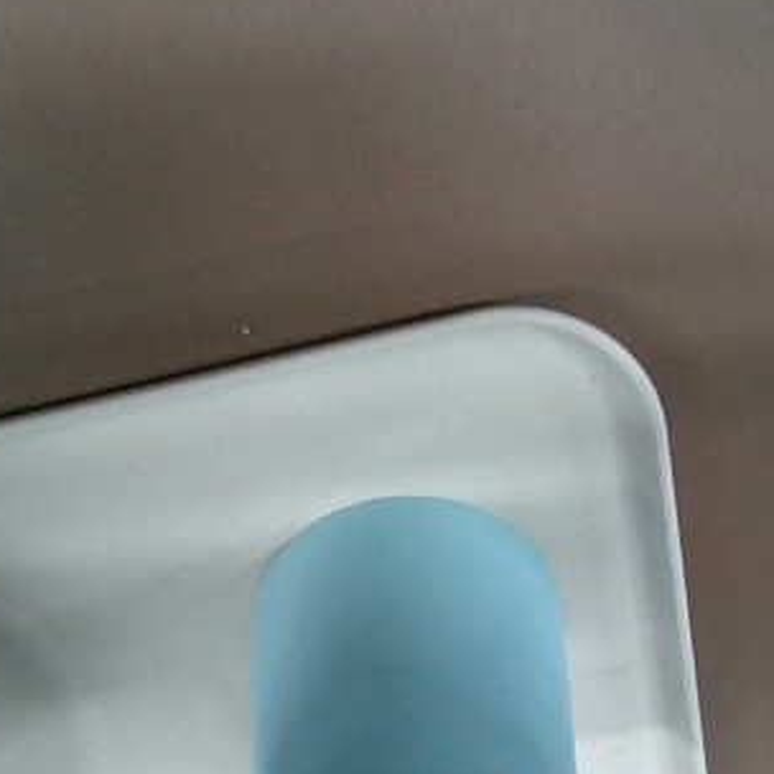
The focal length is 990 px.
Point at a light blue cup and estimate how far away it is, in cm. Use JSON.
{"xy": [416, 747], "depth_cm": 16.5}
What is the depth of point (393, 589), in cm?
20.0
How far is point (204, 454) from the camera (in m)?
0.221
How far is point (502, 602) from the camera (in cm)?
20.6
